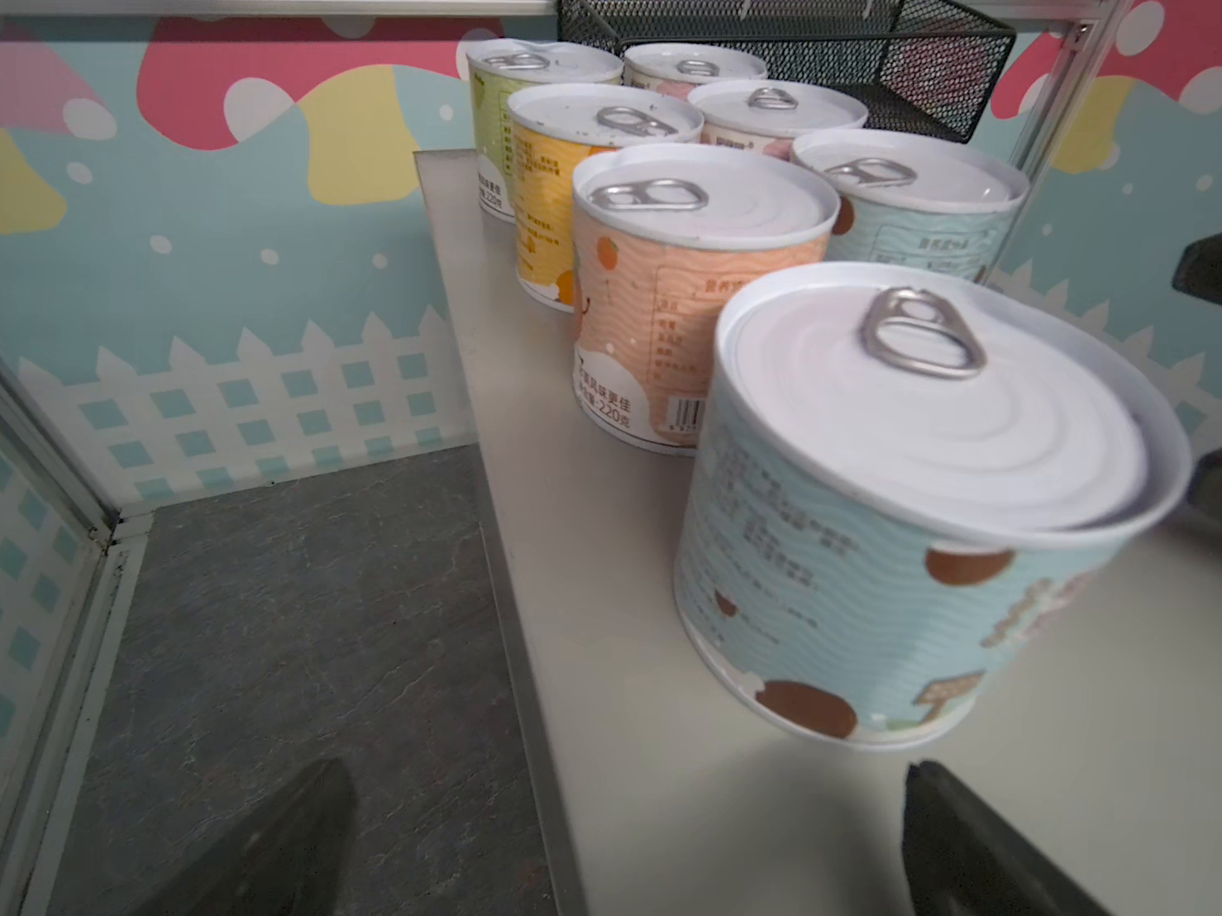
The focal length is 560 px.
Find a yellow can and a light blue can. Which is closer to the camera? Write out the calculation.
Yellow can: pixel (570, 121), depth ≈ 20.2 cm
Light blue can: pixel (945, 452), depth ≈ 8.4 cm
Depths: 8.4 < 20.2
Closer to the camera: light blue can
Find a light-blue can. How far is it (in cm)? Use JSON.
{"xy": [928, 208], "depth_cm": 15.9}
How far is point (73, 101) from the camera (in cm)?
42.3
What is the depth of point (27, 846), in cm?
41.3
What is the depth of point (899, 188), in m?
0.174
